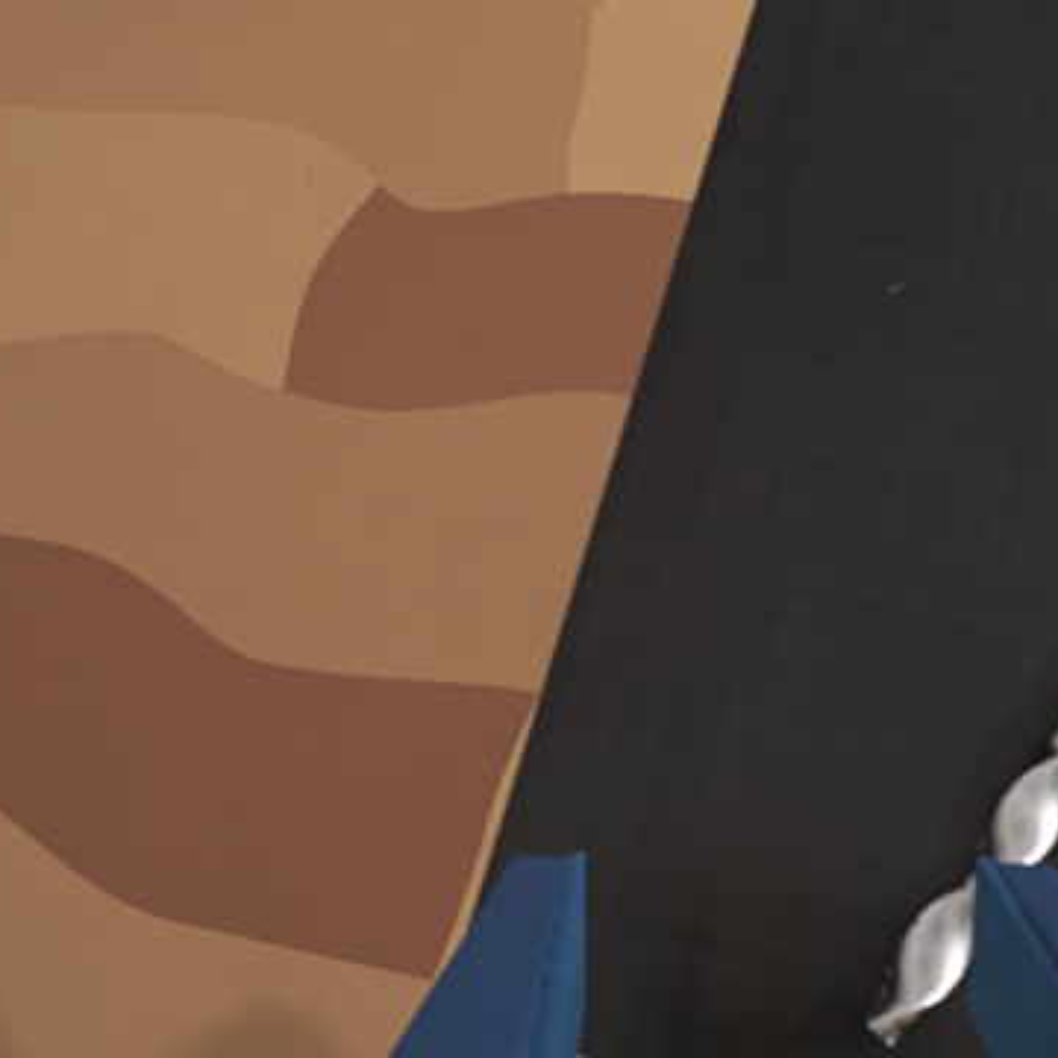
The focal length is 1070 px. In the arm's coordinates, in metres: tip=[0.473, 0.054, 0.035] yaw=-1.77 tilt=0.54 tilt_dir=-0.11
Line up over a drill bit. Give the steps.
Drill bit: at (1053, 786)
Where the gripper would land: (762, 942)
Error right in the picture ≈ 0.042 m
Error up in the picture ≈ 0.022 m
Picture right, in the arm's axes = (cos(yaw), sin(yaw)) = (cos(-1.77), sin(-1.77)) = (-0.198, -0.980)
Picture up, in the arm's axes = (-sin(yaw), cos(yaw)) = (0.980, -0.198)
Move = error right × picture right + error up × picture up = 0.042 × (-0.198, -0.980) + 0.022 × (0.980, -0.198) = (0.013, -0.046) m
New position = tip + move = (0.473, 0.054) + (0.013, -0.046) = (0.486, 0.008) m
Length of the move = √(0.013² + (-0.046)²) = 0.048 m
Already lined up (within 0.02 m)? 0.048 ≥ 0.02, so no
